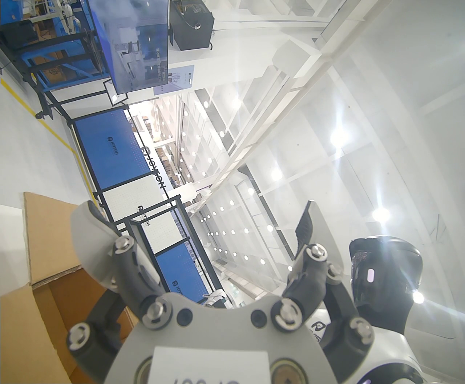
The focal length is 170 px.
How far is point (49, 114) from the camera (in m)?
2.251
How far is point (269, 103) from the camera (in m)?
5.069
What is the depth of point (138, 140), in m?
3.634
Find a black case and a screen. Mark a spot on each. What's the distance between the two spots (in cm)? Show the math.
Black case: at (190, 26), depth ≈ 263.9 cm
Screen: at (138, 46), depth ≈ 210.1 cm
Gap in the image plane ≈ 99.2 cm
Depth gap = 263.9 − 210.1 = 53.8 cm
Distance = √(gap in the image plane² + depth gap²) = √(99.2² + 53.8²) = 112.8 cm
